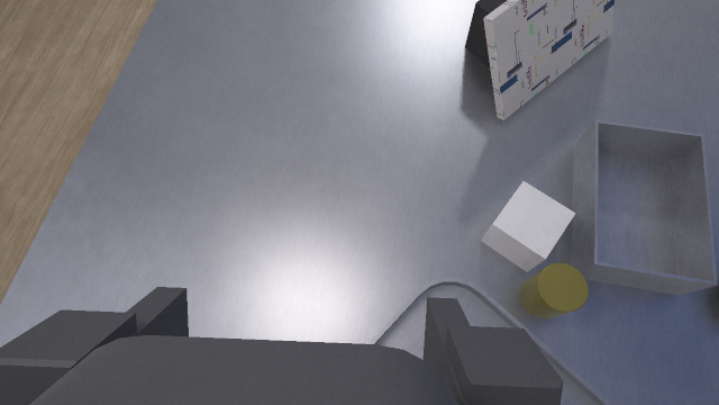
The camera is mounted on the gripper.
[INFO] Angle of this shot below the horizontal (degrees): 69
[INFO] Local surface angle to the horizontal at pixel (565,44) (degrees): 64
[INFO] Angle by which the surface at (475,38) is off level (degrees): 90
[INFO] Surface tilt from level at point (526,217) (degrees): 0
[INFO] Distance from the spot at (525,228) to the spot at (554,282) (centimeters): 5
